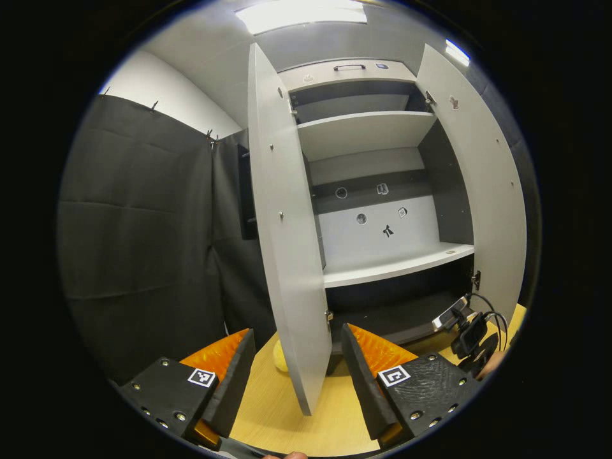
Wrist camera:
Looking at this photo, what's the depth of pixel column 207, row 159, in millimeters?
1017 millimeters or so.
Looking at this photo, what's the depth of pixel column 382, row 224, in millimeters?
656 millimeters or so.
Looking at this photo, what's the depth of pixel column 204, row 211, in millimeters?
990 millimeters or so.
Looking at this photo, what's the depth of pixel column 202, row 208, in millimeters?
994 millimeters or so.
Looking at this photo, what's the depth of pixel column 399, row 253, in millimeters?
643 millimeters or so.
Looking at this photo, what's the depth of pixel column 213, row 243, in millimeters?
969 millimeters or so.
